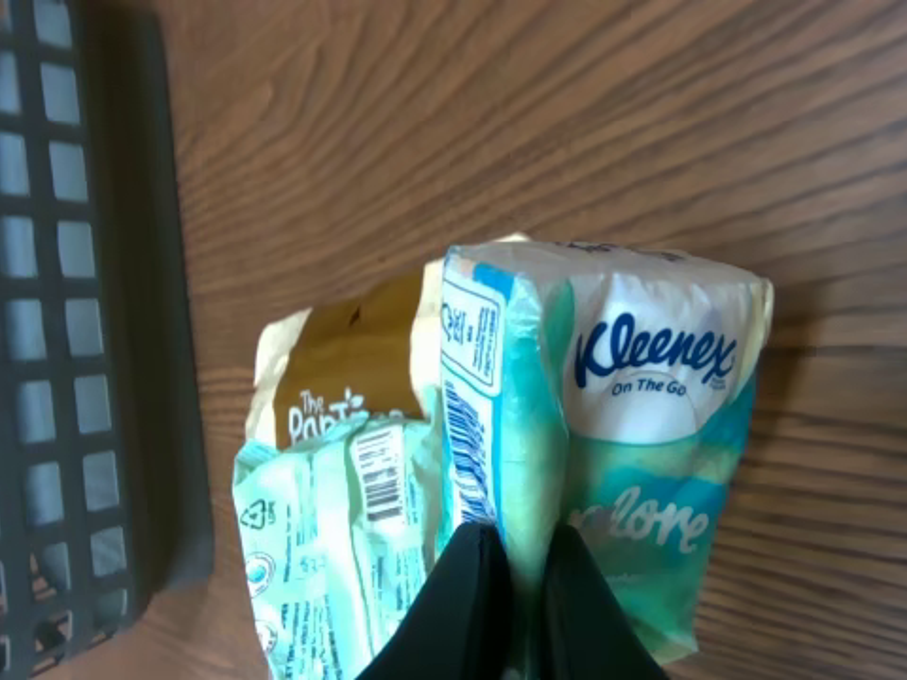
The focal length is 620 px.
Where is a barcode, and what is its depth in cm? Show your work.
Location: (378, 444)
Edges: (376, 432), (382, 521)
Apparent size = √((382 − 376)² + (521 − 432)²) = 89 px
Physical size ≈ 2.5 cm
Distance = focal length × physical size / apparent size = 620 × 2.5 / 89 = 17.4 cm
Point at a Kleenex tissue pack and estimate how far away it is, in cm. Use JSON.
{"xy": [605, 337], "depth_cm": 8.0}
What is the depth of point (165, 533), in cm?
31.0
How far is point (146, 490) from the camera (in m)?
0.301
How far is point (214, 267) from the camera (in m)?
0.307
